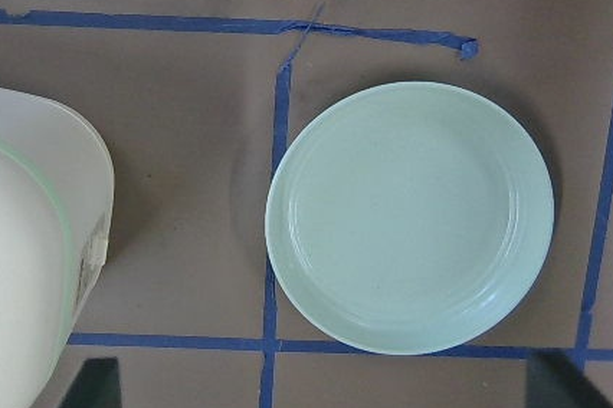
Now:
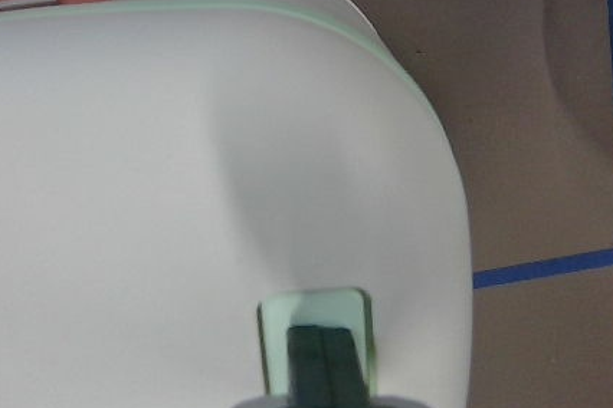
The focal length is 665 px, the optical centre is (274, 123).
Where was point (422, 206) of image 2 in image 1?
[29, 261]
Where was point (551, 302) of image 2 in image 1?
[207, 368]
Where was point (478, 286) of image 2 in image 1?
[160, 345]
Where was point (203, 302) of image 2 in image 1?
out of view
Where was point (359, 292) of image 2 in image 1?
out of view
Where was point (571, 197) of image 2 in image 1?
[231, 297]
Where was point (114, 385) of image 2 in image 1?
out of view
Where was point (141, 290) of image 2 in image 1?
out of view
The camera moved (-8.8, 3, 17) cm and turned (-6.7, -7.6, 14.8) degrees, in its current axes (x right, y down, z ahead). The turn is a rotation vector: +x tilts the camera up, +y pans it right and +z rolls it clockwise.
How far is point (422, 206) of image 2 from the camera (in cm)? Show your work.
In image 1: (29, 261)
Lens distortion: small
With the camera's turn undone = (29, 261) rotated by (6.7, 7.6, -14.8) degrees = (159, 222)
Parallax in x = 159 - 422 = -263 px
Pixels from centre = 159 - 274 = -115 px
Depth = (focal length * move right - pixels from centre * move ahead) / parallax = (665 * (-8.8) - (-115) * 17) / (-263) = (-5852 - (-1955)) / (-263) = -3897 / (-263) = 14.8 cm
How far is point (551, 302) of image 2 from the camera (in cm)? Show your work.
In image 1: (207, 368)
Lens distortion: small
With the camera's turn undone = (207, 368) rotated by (6.7, 7.6, -14.8) degrees = (348, 281)
Parallax in x = 348 - 551 = -203 px
Pixels from centre = 348 - 274 = 74 px
Depth = (focal length * move right - pixels from centre * move ahead) / parallax = (665 * (-8.8) - 74 * 17) / (-203) = (-5852 - 1258) / (-203) = -7110 / (-203) = 35.0 cm
